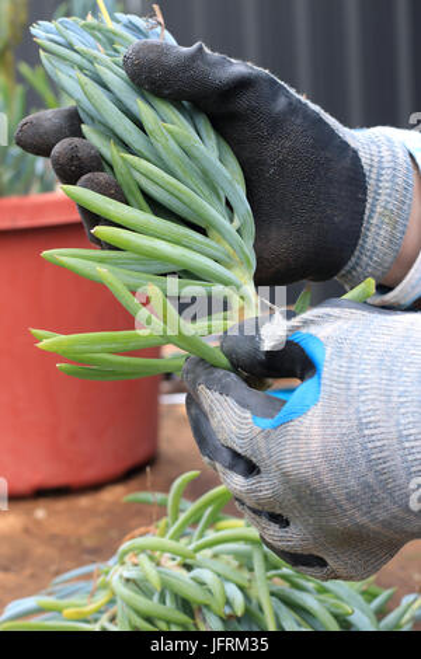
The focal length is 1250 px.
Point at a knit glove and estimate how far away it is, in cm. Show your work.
Location: (278, 159)
Edge pixels: (48, 111), (404, 226)
Size in the image = sqrt((404 - 48)^2 + (226 - 111)^2) = 374 px
Physical size ≈ 19.0 cm
Depth = focal length * physical size / size in the image = 1250 * 19.0 / 374 = 63.5 cm
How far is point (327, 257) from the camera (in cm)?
65.0
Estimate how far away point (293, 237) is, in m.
0.639
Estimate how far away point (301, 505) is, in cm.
51.7
